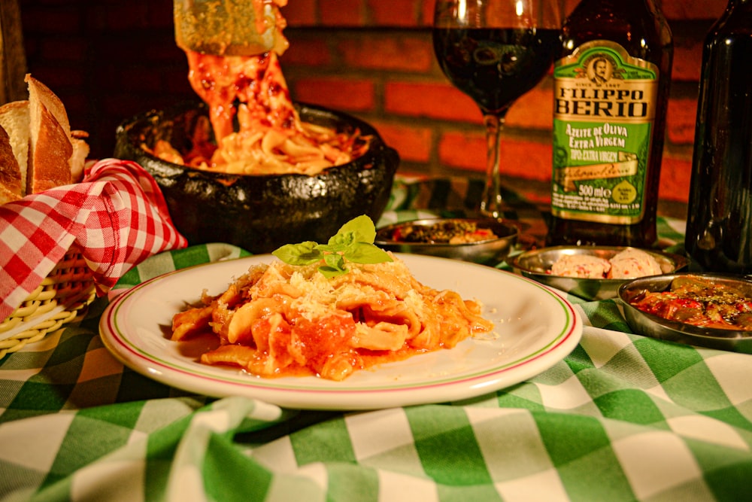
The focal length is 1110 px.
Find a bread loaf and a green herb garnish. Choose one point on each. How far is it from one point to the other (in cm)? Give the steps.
Bread loaf: at (47, 139), depth ≈ 71.4 cm
Green herb garnish: at (338, 249), depth ≈ 66.4 cm
Gap across the image ≈ 20.2 cm
Depth gap = 71.4 - 66.4 = 5.0 cm
Straight-line distance = √(gap across the image² + depth gap²) = √(20.2² + 5.0²) = 20.8 cm
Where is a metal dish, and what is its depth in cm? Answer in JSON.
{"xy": [579, 285], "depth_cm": 74.2}
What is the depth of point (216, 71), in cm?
96.0
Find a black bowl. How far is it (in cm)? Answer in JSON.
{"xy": [261, 195], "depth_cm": 82.6}
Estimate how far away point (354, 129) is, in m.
0.992
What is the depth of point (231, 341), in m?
0.626
